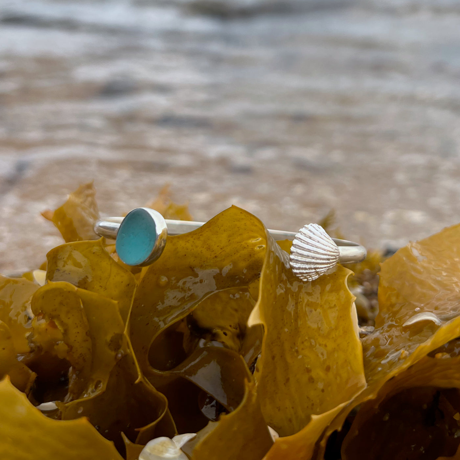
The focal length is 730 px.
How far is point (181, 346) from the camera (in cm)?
17.9
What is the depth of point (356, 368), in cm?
15.0
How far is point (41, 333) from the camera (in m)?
0.179
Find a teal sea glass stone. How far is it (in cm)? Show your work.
Location: (136, 237)
Endpoints: (129, 264), (142, 209)
Span in the image = √((142 − 129)² + (264 − 209)²) = 57 px
True span ≈ 1.3 cm
Depth = focal length × true span / span in the image = 730 × 1.3 / 57 = 16.6 cm
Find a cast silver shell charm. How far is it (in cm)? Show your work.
Location: (312, 252)
Endpoints: (306, 280), (319, 225)
Span in the image = √((319 − 306)² + (280 − 225)²) = 57 px
True span ≈ 1.3 cm
Depth = focal length × true span / span in the image = 730 × 1.3 / 57 = 16.6 cm
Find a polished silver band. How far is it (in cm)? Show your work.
Location: (302, 250)
Endpoints: (96, 222), (364, 257)
Span in the image = √((364 − 96)² + (257 − 222)²) = 270 px
True span ≈ 6.2 cm
Depth = focal length × true span / span in the image = 730 × 6.2 / 270 = 16.8 cm
